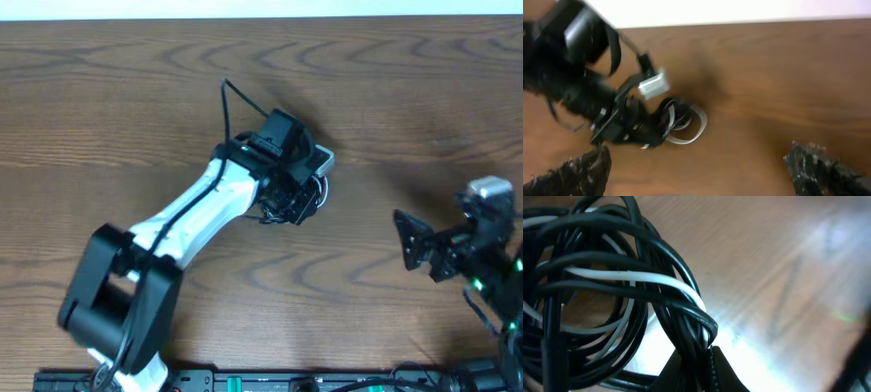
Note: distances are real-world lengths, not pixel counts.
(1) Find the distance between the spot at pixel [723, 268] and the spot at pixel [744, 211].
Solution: Approximately 0.065 m
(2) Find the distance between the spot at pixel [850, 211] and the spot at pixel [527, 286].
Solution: Approximately 0.368 m
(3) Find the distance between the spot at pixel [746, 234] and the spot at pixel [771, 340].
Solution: Approximately 0.130 m
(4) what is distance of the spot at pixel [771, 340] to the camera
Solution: Approximately 0.217 m
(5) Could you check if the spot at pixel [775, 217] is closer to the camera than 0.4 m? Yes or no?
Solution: Yes
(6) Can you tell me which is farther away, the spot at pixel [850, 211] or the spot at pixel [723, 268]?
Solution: The spot at pixel [850, 211]
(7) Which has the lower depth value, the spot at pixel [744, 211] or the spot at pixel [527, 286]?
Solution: The spot at pixel [527, 286]
